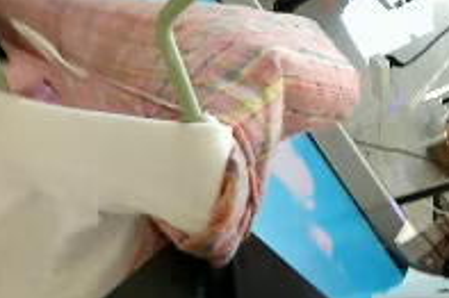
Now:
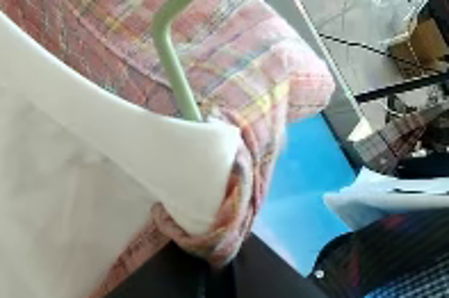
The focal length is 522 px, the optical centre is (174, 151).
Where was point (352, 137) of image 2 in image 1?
[396, 239]
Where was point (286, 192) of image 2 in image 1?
[333, 293]
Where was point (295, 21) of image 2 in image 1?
[330, 130]
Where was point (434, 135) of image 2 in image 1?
out of view
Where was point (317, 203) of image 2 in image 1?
out of view
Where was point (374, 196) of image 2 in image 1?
[423, 297]
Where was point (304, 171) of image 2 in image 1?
[350, 272]
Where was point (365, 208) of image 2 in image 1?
out of view
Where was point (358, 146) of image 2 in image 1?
[403, 247]
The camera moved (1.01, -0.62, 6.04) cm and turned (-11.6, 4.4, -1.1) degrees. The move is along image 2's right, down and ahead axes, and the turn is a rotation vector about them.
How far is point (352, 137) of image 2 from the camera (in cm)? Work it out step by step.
Same point in image 1: (396, 239)
Lens distortion: small
With the camera's turn undone = (396, 239) rotated by (11.6, -4.4, 1.1) degrees = (347, 135)
Disparity in x = 347 - 352 = -5 px, too small to triangulate
Estimated depth ~ 86.7 cm
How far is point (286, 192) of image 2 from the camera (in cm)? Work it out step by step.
Same point in image 1: (333, 293)
Lens distortion: small
With the camera's turn undone = (333, 293) rotated by (11.6, -4.4, 1.1) degrees = (284, 185)
Disparity in y = 185 - 192 = -7 px, too small to triangulate
Estimated depth ~ 74.9 cm
